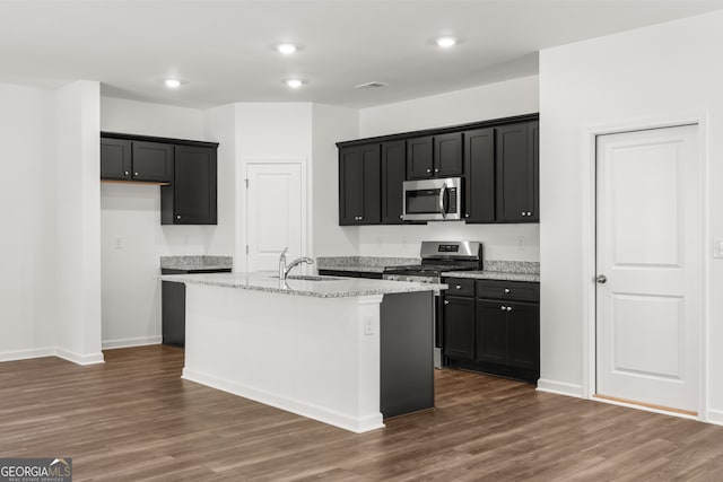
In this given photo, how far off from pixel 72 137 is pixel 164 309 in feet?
7.19

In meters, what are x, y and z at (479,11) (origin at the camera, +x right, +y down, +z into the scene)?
(0.80, -1.55, 4.64)

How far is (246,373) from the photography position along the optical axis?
531 centimetres

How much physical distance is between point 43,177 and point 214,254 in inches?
79.6

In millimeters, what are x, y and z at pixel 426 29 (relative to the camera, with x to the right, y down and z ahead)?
(478, -1553, 5051)

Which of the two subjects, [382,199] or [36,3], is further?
[382,199]

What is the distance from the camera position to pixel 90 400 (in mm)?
5203

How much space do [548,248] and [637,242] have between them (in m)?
0.71

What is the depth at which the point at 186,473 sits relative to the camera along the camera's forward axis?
3.53m

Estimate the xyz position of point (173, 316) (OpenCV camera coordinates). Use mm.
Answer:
(-2114, 851, 7723)

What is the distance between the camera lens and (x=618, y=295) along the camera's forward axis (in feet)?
16.8

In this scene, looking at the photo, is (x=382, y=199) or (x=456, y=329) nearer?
(x=456, y=329)

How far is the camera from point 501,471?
3.56 metres

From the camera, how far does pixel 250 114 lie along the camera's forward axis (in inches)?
307

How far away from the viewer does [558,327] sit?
5422 millimetres

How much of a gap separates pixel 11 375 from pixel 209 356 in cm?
192

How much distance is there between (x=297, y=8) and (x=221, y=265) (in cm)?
404

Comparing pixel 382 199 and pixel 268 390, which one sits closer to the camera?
pixel 268 390

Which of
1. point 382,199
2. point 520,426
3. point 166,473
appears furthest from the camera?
point 382,199

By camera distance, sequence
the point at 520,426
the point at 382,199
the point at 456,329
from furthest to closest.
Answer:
the point at 382,199, the point at 456,329, the point at 520,426

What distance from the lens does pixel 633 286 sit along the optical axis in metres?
5.04

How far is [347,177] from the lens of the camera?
25.9 feet

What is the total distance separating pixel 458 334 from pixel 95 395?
123 inches
